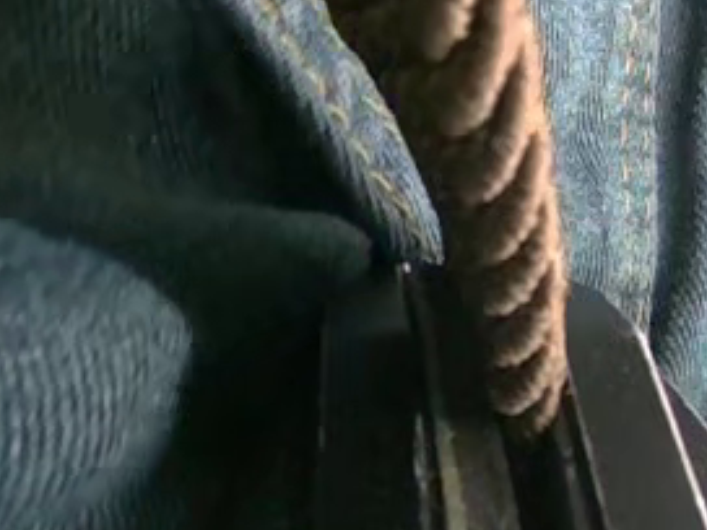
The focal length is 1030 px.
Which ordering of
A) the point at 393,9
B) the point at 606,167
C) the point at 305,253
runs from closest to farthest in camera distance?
the point at 393,9 → the point at 305,253 → the point at 606,167

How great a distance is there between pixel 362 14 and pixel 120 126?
26 mm

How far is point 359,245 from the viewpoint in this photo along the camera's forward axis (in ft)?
0.29

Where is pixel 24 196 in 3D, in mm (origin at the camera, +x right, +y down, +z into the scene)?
(-23, -5, 71)

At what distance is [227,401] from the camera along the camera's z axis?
8.0 centimetres

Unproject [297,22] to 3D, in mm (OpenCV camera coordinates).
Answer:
(-5, -20, 83)

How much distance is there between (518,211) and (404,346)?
0.056ft

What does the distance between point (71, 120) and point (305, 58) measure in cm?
2.0

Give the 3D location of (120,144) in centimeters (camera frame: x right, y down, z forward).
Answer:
(-1.7, -0.9, 7.6)

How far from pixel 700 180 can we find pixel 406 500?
0.262 feet

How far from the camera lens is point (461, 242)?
63mm

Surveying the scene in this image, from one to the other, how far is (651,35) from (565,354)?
0.226ft

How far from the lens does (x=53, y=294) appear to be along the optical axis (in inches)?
2.79

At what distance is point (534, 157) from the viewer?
61 mm

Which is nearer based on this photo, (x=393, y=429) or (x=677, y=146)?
(x=393, y=429)

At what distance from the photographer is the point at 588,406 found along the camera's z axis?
0.219 ft

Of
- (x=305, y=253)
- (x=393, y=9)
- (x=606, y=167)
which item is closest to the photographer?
(x=393, y=9)

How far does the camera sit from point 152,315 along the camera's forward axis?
0.251 feet

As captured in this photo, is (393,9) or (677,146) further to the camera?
(677,146)

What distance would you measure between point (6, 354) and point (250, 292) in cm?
2.1

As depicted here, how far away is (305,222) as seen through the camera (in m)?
0.09

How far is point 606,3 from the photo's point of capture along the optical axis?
0.12 meters
